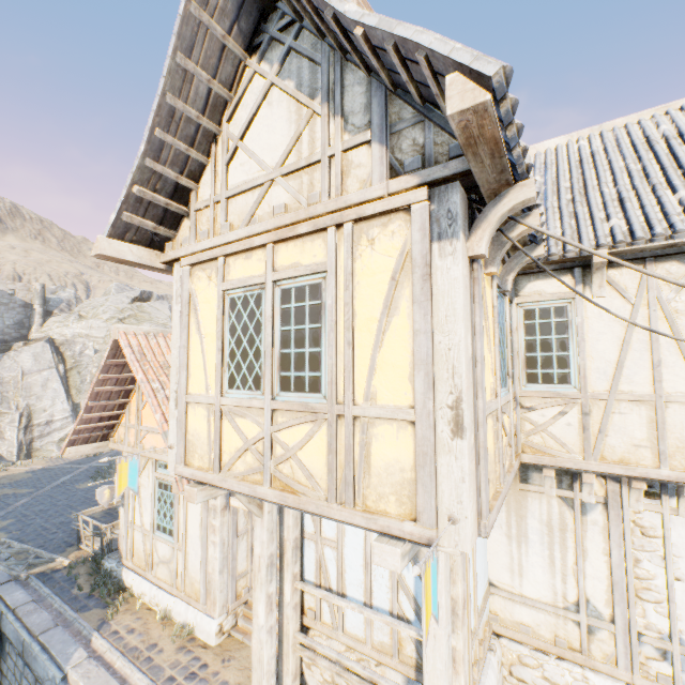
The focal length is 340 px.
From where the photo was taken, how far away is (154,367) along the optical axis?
741cm

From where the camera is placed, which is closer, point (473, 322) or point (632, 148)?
point (473, 322)

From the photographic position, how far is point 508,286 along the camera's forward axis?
14.1 ft

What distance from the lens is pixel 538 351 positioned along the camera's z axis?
5.17m

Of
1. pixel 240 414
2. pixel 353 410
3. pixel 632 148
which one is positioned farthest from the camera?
pixel 632 148

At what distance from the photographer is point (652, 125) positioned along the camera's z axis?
5988 mm

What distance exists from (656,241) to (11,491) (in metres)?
23.1

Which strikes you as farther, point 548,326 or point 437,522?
point 548,326

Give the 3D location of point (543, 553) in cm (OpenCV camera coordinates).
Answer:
(321, 338, 548)

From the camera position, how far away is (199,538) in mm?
7348

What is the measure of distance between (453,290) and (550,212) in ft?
12.9

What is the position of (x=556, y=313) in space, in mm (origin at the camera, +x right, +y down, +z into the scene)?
(3168, -437, 5082)

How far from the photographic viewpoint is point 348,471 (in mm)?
3213

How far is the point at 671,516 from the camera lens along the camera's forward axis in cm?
471

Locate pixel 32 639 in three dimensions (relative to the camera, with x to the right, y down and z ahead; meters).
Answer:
(-6.16, 5.91, 6.81)

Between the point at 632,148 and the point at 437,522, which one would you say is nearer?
the point at 437,522

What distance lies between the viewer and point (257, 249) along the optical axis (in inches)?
162

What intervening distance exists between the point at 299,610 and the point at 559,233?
24.0ft

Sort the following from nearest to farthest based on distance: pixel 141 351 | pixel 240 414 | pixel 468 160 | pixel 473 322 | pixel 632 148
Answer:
pixel 468 160
pixel 473 322
pixel 240 414
pixel 632 148
pixel 141 351

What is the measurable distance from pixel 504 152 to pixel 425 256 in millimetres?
904

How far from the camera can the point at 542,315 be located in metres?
5.18

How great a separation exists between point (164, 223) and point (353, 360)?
3.56 metres

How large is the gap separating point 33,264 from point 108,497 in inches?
3116
